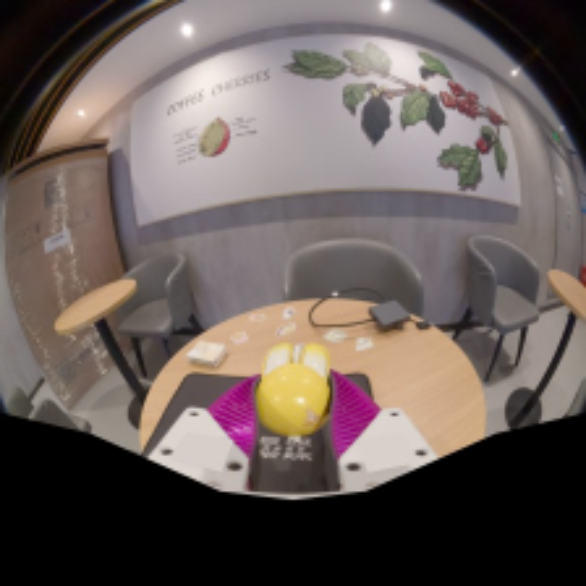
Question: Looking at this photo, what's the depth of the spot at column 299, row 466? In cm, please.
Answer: It's 19.8 centimetres away.

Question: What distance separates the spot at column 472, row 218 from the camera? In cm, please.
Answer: Depth: 110.9 centimetres.

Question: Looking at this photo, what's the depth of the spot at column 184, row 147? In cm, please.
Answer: Roughly 113.1 centimetres.

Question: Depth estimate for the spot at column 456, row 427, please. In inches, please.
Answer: Looks like 7.6 inches.

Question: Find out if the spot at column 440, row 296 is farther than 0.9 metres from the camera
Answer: Yes

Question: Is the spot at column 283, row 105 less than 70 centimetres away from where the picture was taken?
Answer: No

